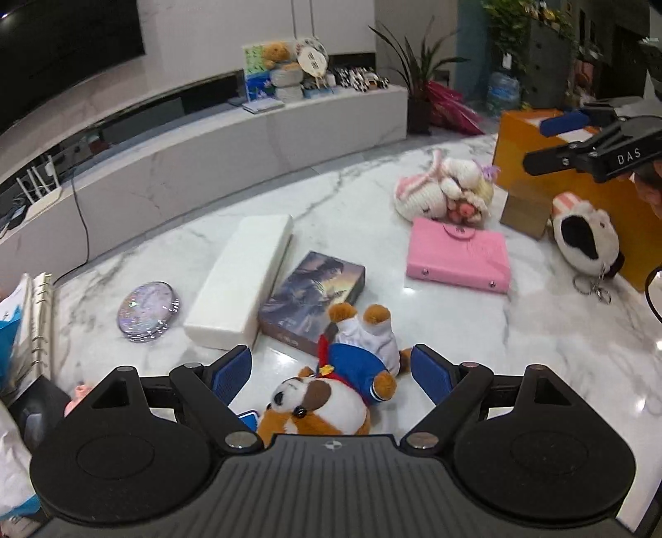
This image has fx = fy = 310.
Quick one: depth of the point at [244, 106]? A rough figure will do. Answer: Depth: 1193 mm.
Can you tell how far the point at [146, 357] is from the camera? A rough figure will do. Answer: The camera is 242 mm from the point at [146, 357].
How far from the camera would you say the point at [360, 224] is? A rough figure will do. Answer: Its depth is about 359 mm.
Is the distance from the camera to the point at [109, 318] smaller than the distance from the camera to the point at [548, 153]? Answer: no
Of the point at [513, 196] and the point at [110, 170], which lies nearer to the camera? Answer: The point at [513, 196] is nearer the lens.
